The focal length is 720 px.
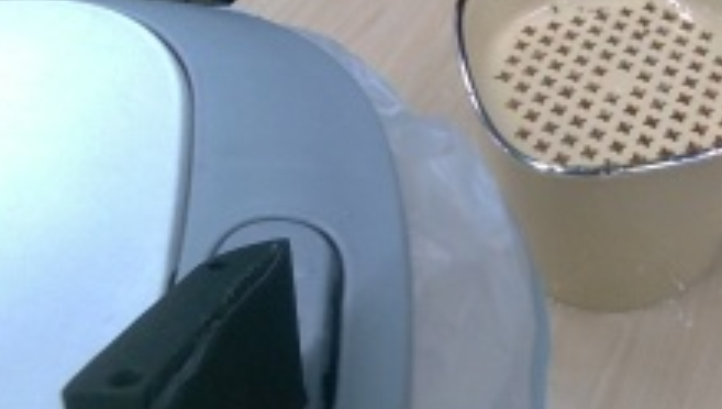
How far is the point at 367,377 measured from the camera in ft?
0.359

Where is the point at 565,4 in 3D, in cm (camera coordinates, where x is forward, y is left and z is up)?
(35.4, -10.3, 10.1)

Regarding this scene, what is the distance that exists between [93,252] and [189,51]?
57 mm

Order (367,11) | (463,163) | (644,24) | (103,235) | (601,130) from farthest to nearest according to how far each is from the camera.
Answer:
1. (367,11)
2. (644,24)
3. (601,130)
4. (463,163)
5. (103,235)

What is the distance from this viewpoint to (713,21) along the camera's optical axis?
32.5 cm

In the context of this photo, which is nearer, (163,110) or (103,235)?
(103,235)

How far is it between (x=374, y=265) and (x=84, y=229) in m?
0.043

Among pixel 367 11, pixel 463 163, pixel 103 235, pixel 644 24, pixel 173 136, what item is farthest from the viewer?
pixel 367 11

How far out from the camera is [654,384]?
1.100 feet

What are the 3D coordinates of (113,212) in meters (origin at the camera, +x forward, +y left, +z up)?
(0.112, 0.035, -0.001)

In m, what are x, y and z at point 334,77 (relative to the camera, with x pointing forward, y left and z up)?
(0.149, 0.005, 0.026)

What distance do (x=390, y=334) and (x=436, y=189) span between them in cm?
4.8

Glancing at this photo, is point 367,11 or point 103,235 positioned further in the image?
point 367,11

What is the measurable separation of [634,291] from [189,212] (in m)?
0.279

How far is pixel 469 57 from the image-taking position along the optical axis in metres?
0.321

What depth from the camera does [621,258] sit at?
0.316m

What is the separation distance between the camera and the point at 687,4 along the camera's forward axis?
335 mm

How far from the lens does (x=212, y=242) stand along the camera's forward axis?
11.7 cm

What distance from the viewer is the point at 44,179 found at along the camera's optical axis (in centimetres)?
11.6

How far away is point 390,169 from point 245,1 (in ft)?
1.574

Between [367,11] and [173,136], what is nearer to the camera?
[173,136]

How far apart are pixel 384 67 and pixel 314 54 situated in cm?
35.9

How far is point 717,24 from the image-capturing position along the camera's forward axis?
0.324 meters
